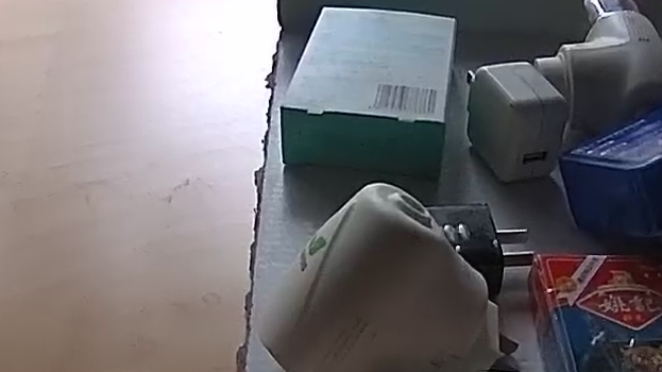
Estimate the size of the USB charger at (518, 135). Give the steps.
Physical size ≈ 5.1 cm
Endpoints: (518, 62), (518, 181)
Apparent size = 181 − 62 = 119 px
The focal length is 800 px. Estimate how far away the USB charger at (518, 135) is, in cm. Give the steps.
Depth = focal length × physical size / apparent size = 800 × 5.1 / 119 = 34.3 cm
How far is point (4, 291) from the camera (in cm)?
28.2
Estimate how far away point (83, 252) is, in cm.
29.9
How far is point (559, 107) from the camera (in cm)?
31.3
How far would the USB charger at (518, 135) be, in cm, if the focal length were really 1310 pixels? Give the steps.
Depth = focal length × physical size / apparent size = 1310 × 5.1 / 119 = 56.1 cm
